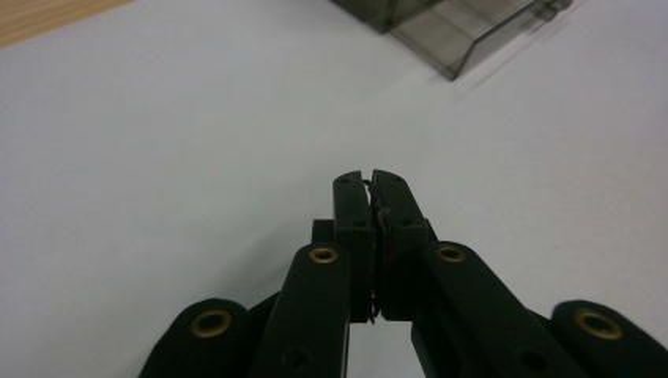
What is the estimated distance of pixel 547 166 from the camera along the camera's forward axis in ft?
0.641

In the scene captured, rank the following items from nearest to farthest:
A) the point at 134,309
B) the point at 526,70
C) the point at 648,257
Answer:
the point at 134,309
the point at 648,257
the point at 526,70

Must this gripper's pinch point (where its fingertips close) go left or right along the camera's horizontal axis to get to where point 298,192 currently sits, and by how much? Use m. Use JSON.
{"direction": "left", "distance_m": 0.028}

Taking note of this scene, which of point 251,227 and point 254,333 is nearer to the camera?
point 254,333

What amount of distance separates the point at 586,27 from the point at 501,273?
0.773ft

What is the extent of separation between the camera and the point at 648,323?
6.05 inches

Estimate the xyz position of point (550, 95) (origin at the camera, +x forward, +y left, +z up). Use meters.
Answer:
(0.227, -0.146, 0.062)

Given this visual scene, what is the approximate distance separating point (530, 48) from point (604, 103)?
6.4 cm

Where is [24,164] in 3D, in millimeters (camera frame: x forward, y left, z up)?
(169, 154, 12)

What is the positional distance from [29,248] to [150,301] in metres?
0.061

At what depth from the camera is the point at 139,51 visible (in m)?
0.217

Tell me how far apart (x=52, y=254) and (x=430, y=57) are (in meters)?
0.240

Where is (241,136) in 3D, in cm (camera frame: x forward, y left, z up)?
(19.0, 5.0, 2.9)

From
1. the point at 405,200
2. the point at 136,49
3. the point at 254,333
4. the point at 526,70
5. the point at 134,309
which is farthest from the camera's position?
the point at 526,70

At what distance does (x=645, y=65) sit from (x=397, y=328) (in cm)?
27.4

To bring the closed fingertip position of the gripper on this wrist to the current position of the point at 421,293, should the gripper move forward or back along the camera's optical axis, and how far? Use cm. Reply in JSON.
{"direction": "back", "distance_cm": 3.7}

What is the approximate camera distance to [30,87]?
19.5cm

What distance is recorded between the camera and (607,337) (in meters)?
0.055

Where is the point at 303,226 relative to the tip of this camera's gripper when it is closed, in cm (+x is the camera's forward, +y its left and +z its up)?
(5.2, 2.5, -1.1)

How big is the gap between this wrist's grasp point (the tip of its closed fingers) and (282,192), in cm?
7.1

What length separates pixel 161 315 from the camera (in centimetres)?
14.0

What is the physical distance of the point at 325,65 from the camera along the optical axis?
0.735 ft

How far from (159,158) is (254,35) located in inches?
4.39

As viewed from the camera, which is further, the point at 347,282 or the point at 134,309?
the point at 134,309

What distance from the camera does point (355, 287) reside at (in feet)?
0.267

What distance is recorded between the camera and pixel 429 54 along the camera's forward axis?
0.234 meters

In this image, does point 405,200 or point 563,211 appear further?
point 563,211
